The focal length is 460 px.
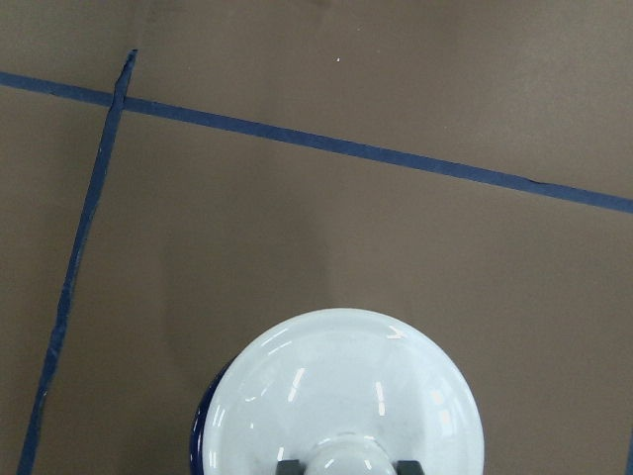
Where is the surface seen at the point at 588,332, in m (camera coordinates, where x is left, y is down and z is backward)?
(-0.187, 0.064, -0.315)

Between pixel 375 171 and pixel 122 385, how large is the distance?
228mm

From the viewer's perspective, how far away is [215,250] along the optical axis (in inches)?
12.56

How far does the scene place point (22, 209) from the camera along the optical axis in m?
0.321

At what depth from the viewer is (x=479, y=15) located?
0.331 metres

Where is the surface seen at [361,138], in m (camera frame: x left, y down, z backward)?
(-0.032, -0.072, -0.324)

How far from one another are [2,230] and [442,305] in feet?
1.022

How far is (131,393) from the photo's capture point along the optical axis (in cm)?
31.2

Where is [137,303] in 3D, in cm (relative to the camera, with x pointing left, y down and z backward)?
(12.3, 4.4, -31.7)

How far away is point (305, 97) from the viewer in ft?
1.069

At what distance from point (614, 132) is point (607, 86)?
33 mm

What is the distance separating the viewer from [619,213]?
0.319m

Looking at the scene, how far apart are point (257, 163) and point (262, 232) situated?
4.8 centimetres

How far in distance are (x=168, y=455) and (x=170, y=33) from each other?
29.5cm

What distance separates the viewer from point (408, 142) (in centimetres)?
32.4

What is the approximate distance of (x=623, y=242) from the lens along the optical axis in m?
0.318

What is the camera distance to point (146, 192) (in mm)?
322

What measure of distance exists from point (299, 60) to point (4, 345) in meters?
0.286
